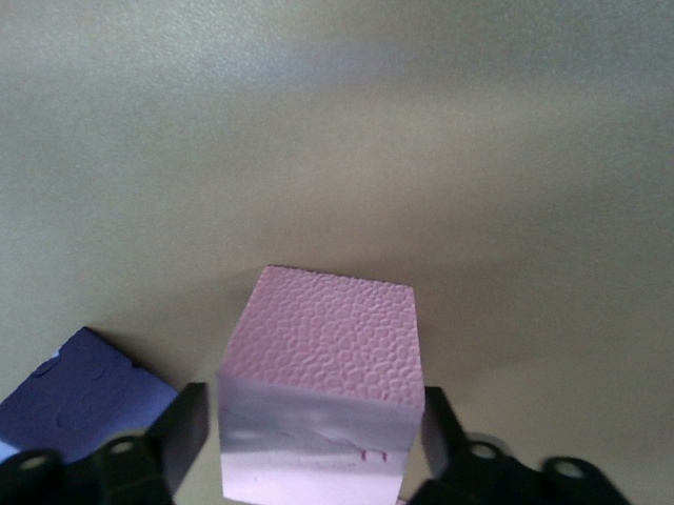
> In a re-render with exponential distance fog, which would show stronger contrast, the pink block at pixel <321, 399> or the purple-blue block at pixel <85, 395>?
The pink block
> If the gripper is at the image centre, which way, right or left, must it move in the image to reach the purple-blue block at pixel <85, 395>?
Left
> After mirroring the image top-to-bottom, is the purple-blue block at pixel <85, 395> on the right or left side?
Left
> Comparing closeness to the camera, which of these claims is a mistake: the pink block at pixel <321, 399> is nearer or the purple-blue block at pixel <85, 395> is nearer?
The purple-blue block is nearer
